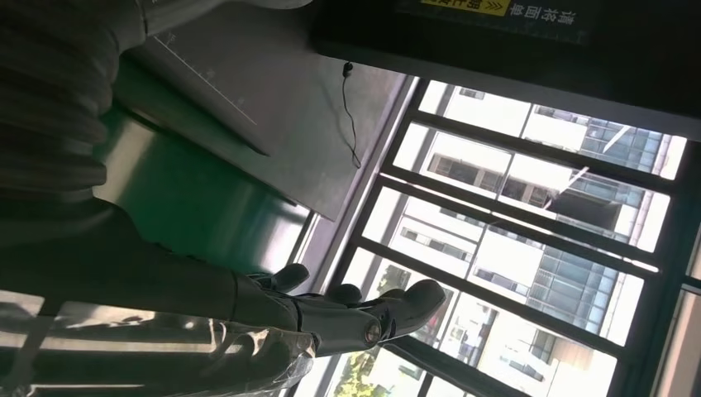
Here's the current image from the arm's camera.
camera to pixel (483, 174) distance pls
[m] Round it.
Approximately 2.75 m

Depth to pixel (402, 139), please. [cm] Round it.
Approximately 302 cm

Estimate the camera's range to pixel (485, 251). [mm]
Approximately 2555 mm

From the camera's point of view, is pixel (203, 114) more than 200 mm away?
Yes

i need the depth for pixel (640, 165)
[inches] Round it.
Approximately 94 in

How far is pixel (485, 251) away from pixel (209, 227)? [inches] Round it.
Approximately 94 in

